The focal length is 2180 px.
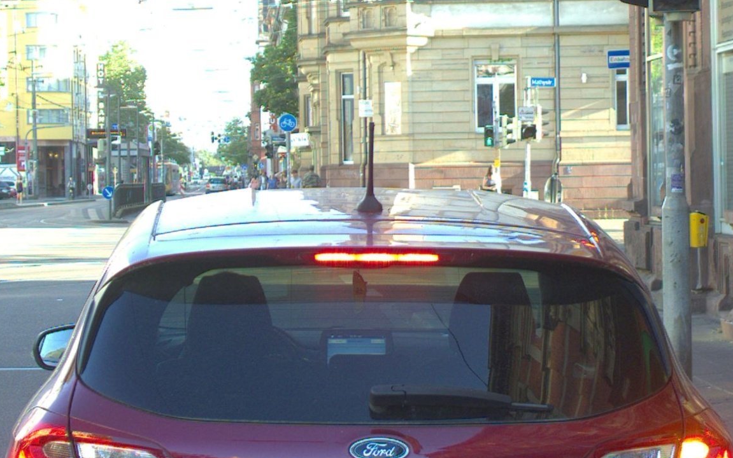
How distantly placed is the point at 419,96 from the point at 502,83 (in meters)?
2.42

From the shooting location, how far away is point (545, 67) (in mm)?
62554

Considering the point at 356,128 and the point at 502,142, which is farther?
the point at 356,128

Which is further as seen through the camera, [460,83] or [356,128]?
[356,128]

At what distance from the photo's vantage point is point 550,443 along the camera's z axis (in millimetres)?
4124

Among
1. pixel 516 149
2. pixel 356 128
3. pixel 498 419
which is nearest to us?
pixel 498 419

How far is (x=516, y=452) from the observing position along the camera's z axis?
13.7 ft

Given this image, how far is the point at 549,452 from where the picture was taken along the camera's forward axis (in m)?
4.19

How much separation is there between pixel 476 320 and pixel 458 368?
19cm

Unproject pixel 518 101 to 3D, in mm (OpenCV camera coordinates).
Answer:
(4376, -3651, 62894)

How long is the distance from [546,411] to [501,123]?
58.9 meters

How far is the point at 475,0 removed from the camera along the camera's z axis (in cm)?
6261

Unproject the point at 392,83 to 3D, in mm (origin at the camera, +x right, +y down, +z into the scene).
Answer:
(764, -4226, 63569)

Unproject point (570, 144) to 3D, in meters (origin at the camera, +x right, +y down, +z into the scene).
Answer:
(5.86, -2.42, 62.56)

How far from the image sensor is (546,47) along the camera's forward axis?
2461 inches

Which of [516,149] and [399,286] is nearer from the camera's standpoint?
[399,286]

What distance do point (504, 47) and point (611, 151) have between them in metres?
4.23

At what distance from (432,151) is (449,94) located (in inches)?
66.6

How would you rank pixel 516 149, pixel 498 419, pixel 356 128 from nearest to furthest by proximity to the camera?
pixel 498 419, pixel 516 149, pixel 356 128

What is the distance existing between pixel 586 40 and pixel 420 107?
5130 mm

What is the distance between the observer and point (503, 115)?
62898 millimetres

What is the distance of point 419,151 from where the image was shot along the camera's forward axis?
6300cm

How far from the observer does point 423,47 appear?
62.4m
